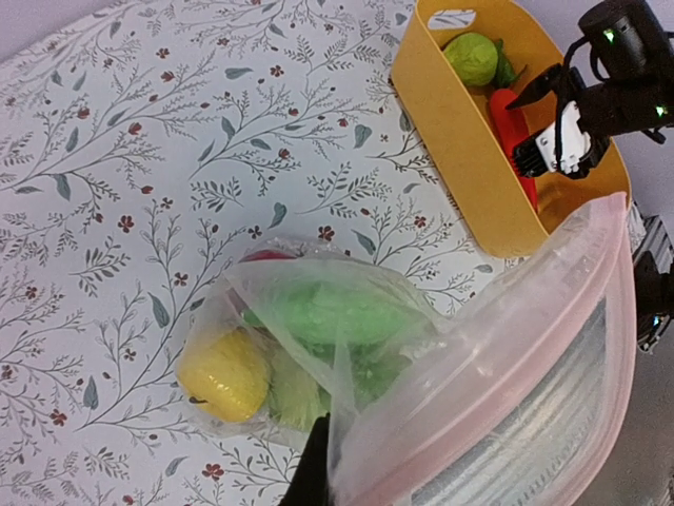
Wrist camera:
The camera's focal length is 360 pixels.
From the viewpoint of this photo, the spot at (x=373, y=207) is 36.8 cm away.
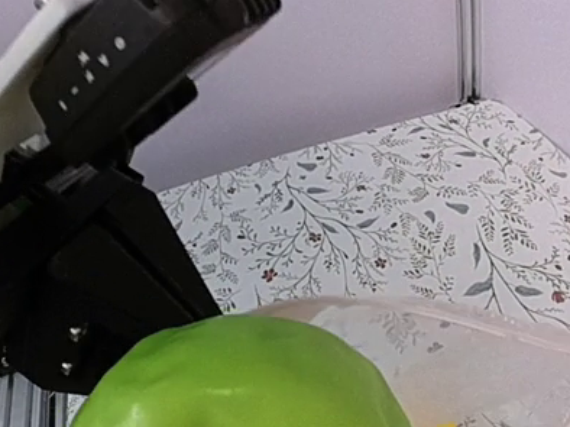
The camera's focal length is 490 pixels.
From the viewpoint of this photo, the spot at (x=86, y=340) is 13.0 cm away.
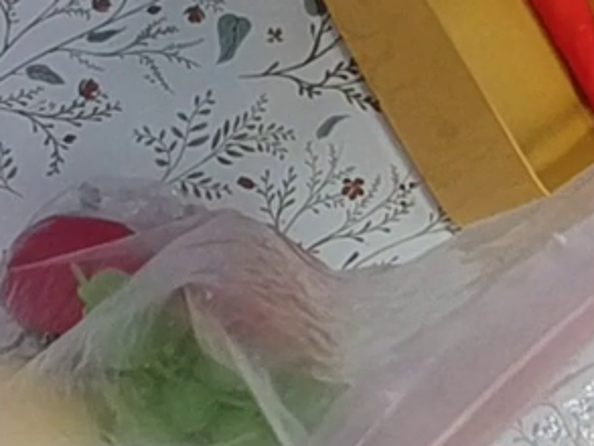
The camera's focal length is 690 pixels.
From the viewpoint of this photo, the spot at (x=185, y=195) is 37.0 cm away.
